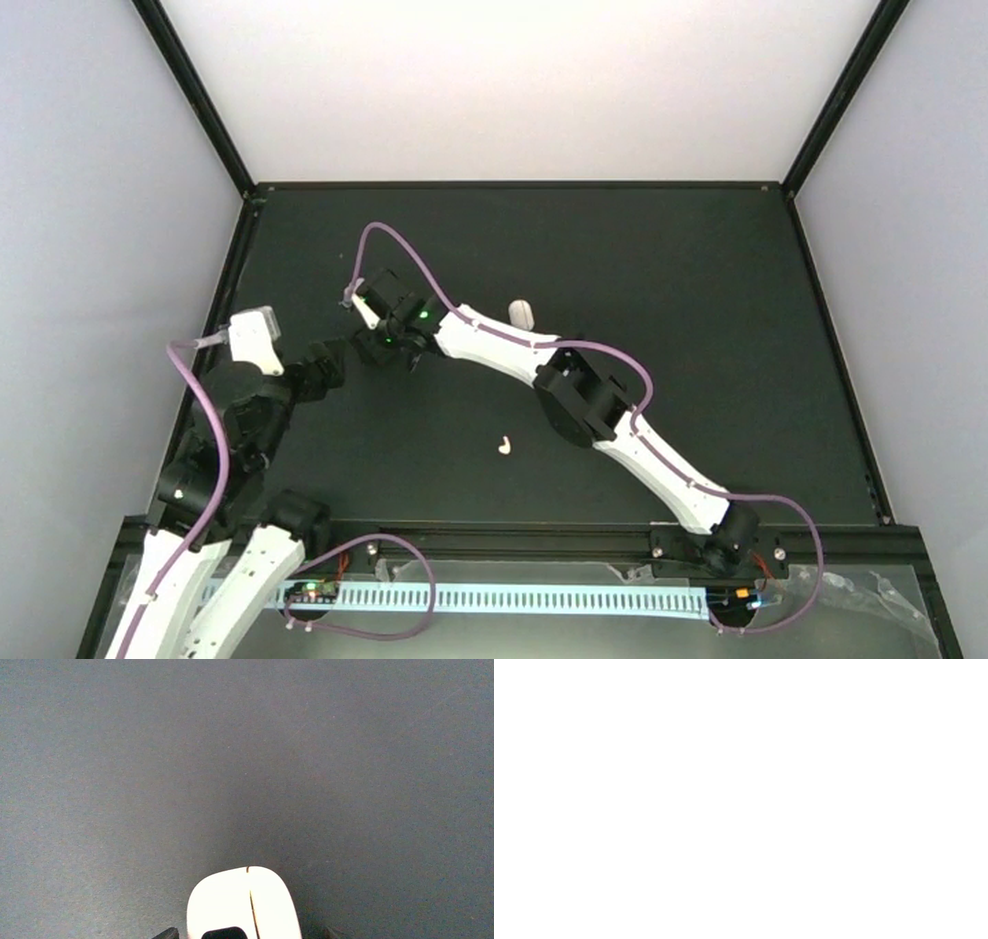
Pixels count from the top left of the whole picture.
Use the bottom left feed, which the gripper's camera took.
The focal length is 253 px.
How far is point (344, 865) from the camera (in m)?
0.116
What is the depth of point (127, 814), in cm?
13.8
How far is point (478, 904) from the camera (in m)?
0.105
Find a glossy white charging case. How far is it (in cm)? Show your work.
Pixel: (245, 901)
Opposite edges: (188, 902), (293, 902)
Apparent span = 293 − 188 = 105 px
Actual span ≈ 4.4 cm
Depth = focal length × actual span ÷ apparent span = 253 × 4.4 ÷ 105 = 10.6 cm
